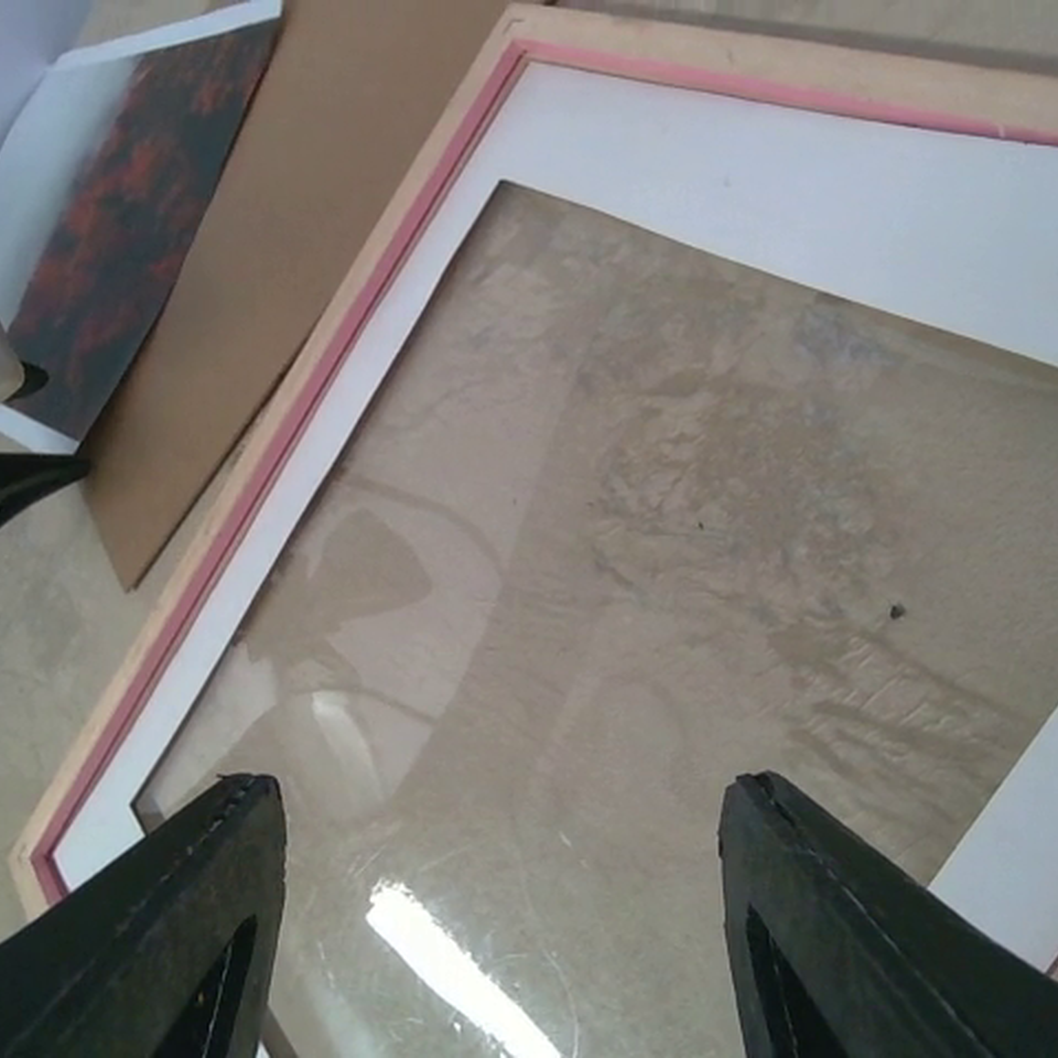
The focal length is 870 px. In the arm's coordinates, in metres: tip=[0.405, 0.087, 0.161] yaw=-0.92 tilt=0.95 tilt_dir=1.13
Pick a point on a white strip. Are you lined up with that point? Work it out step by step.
White strip: pixel (1034, 252)
Spot straight below the gripper: (835, 836)
Offset right in the image ~ 0.070 m
Offset up in the image ~ 0.143 m
Image right, in the arm's axes = (cos(yaw), sin(yaw)) = (cos(-0.92), sin(-0.92)) = (0.606, -0.796)
Image up, in the arm's axes = (-sin(yaw), cos(yaw)) = (0.796, 0.606)
Move = offset right * image right + offset up * image up = 0.070 * (0.606, -0.796) + 0.143 * (0.796, 0.606) = (0.156, 0.031) m
Target = tip + move = (0.405, 0.087) + (0.156, 0.031) = (0.561, 0.118) m
Distance to move = sqrt(0.156**2 + 0.031**2) = 0.159 m
Lined up (within 0.02 m)? 0.159 >= 0.02, so no
